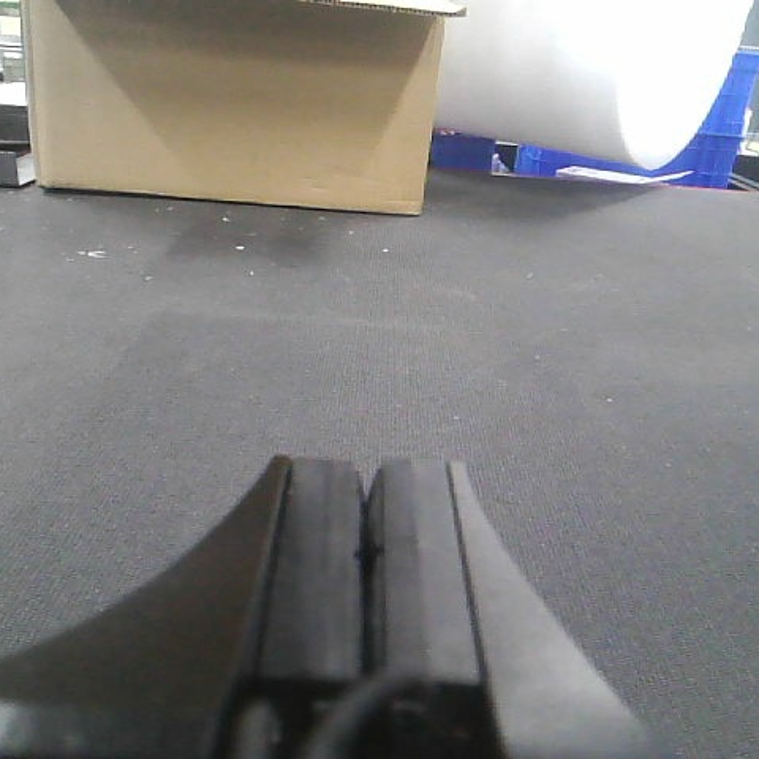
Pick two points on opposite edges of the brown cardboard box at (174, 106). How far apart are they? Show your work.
Real size ~ 44.5 cm
Endpoints: (32, 106), (434, 106)
Size in the image = 434 - 32 = 402 px
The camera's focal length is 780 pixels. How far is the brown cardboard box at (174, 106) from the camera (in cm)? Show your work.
Depth = focal length * real size / size in the image = 780 * 44.5 / 402 = 86.3 cm
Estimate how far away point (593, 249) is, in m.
0.862
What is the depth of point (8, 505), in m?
0.344
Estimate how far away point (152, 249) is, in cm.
73.3
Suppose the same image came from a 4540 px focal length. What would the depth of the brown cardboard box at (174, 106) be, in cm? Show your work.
Depth = focal length * real size / size in the image = 4540 * 44.5 / 402 = 502.6 cm
